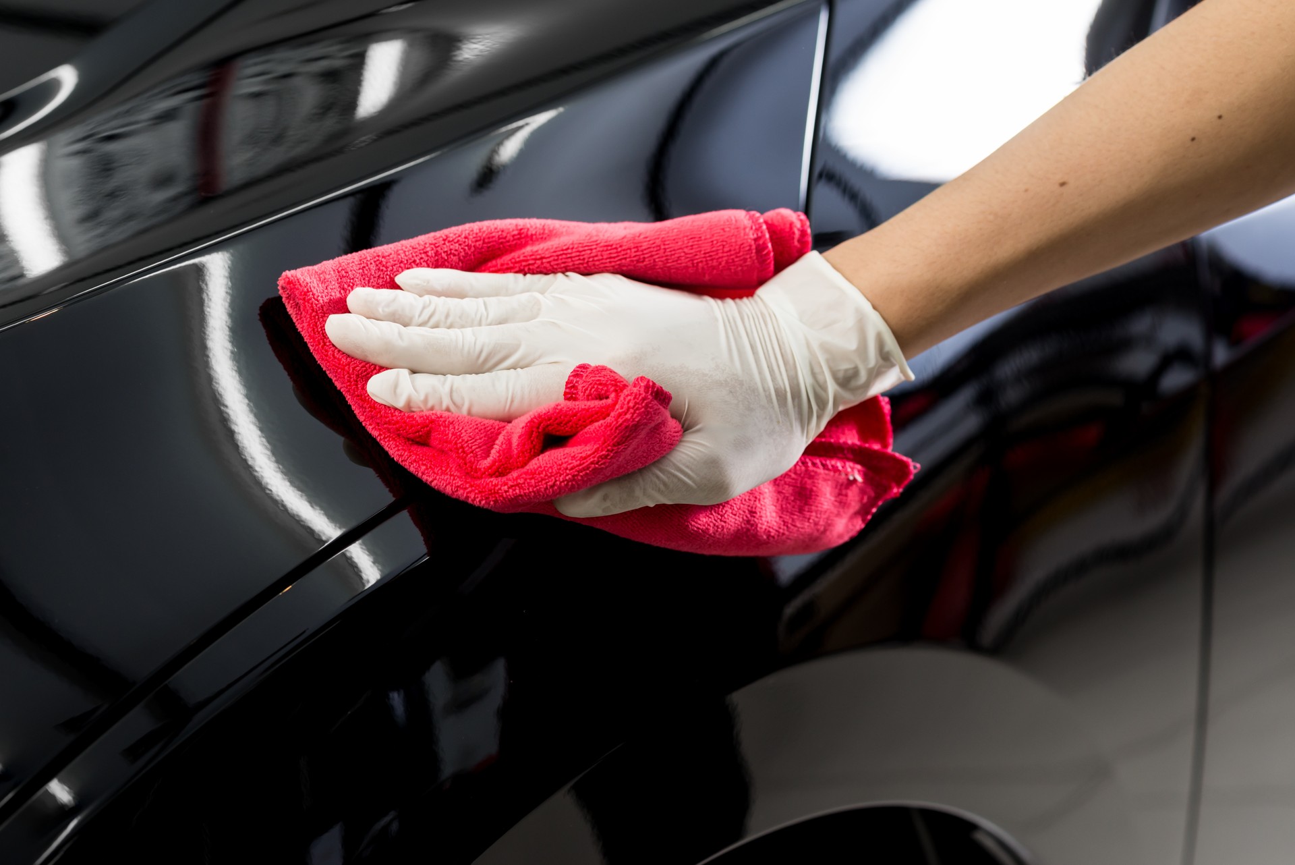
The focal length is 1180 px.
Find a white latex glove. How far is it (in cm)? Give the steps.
Pixel: (632, 330)
Endpoints: (332, 336), (912, 377)
Size in pixels = √((912 − 332)² + (377 − 336)²) = 581 px
Actual size ≈ 21.8 cm
Distance = focal length × actual size ÷ size in pixels = 1180 × 21.8 ÷ 581 = 44.3 cm
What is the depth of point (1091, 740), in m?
0.52
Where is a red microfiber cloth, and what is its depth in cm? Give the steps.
Pixel: (605, 397)
Endpoints: (278, 288), (910, 474)
Size in pixels = √((910 − 278)² + (474 − 288)²) = 659 px
Actual size ≈ 23.8 cm
Distance = focal length × actual size ÷ size in pixels = 1180 × 23.8 ÷ 659 = 42.6 cm
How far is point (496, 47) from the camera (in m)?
0.51
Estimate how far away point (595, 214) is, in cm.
47.2
